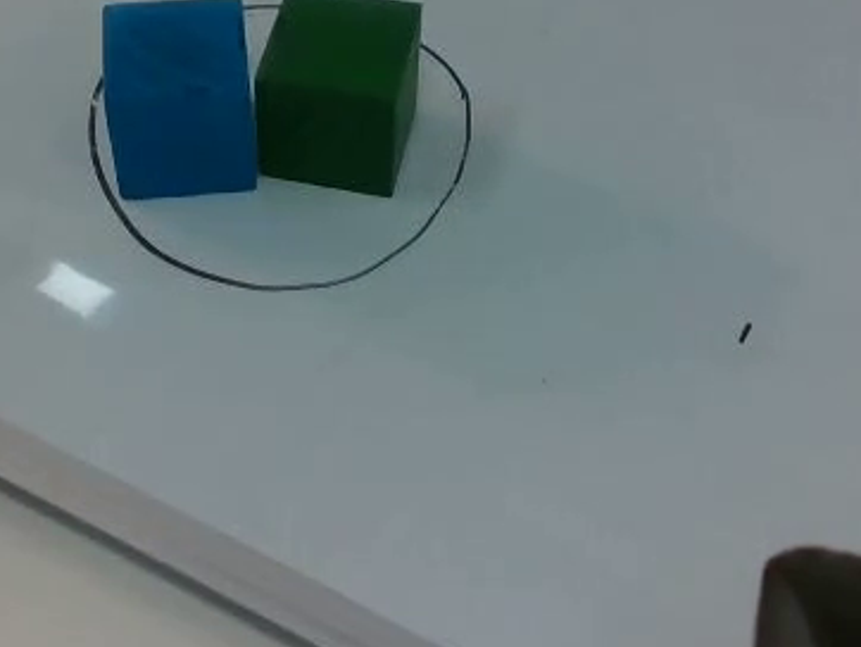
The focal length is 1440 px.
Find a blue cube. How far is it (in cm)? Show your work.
Location: (174, 55)
Endpoints: (170, 0), (186, 194)
Size in pixels = sqrt((186 - 170)^2 + (194 - 0)^2) = 195 px
Physical size: about 6.8 cm
Distance = focal length * physical size / size in pixels = 1440 * 6.8 / 195 = 50.2 cm
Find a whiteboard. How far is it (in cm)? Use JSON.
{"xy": [712, 322], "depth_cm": 47.8}
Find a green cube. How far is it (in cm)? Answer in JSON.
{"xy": [338, 79], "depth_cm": 47.9}
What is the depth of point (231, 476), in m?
0.440
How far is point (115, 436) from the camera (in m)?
0.450
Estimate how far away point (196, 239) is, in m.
0.503
